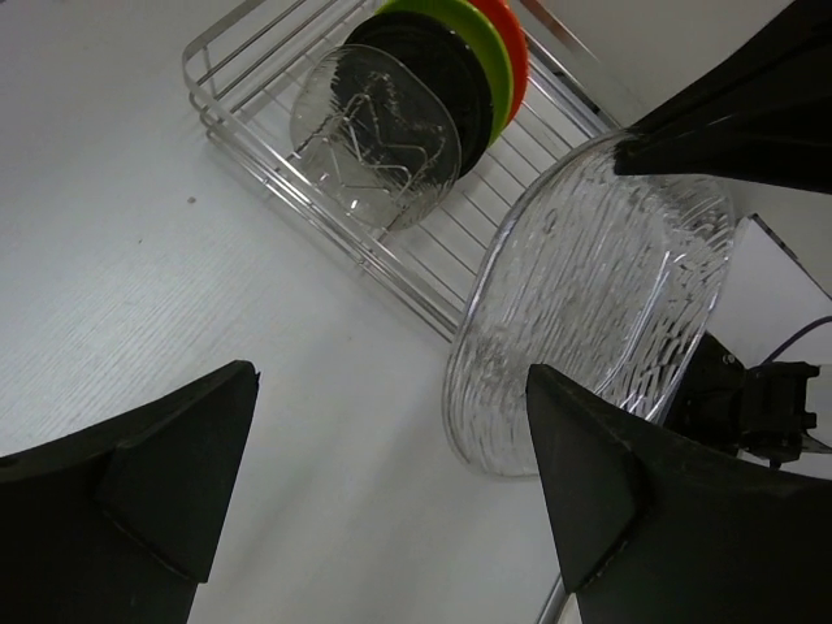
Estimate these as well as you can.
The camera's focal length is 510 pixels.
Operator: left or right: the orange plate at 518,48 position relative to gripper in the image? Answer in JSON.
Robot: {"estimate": "right"}
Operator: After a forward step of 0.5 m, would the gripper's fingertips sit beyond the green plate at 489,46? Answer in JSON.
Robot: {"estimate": true}
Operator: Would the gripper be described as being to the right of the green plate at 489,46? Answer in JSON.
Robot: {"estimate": false}
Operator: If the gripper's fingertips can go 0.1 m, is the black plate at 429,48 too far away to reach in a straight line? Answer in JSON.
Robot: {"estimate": true}
